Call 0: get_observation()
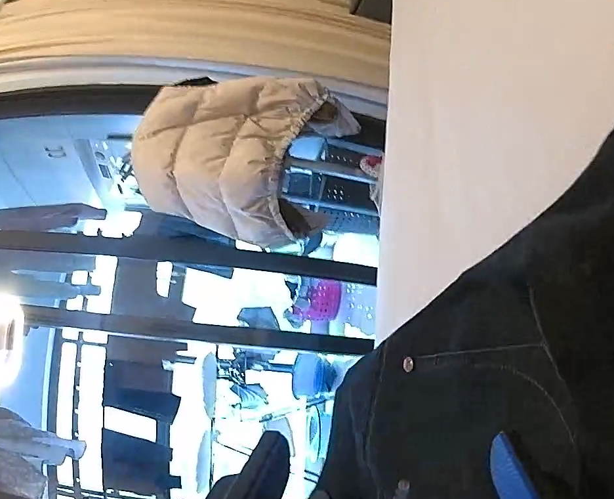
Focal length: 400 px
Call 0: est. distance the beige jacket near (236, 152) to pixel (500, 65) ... 905 mm
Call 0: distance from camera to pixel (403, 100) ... 474 mm
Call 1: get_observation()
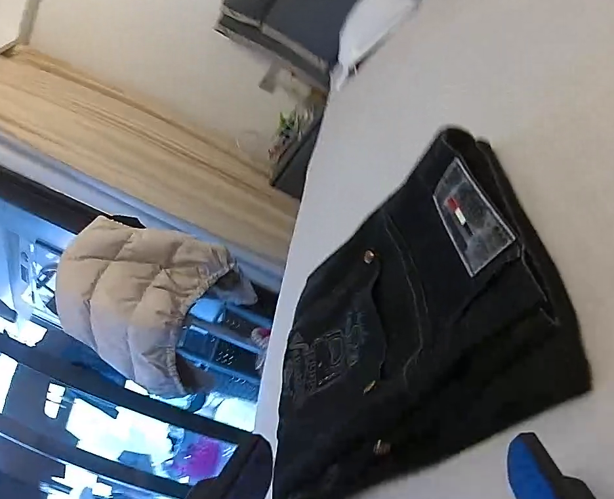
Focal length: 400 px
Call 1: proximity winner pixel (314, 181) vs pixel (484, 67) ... Pixel (484, 67)
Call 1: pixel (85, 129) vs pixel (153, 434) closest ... Pixel (85, 129)
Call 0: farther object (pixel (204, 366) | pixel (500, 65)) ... Pixel (204, 366)
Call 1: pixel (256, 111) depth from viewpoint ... 2053 mm
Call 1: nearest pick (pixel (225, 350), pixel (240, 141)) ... Pixel (225, 350)
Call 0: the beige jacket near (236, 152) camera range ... 1092 mm
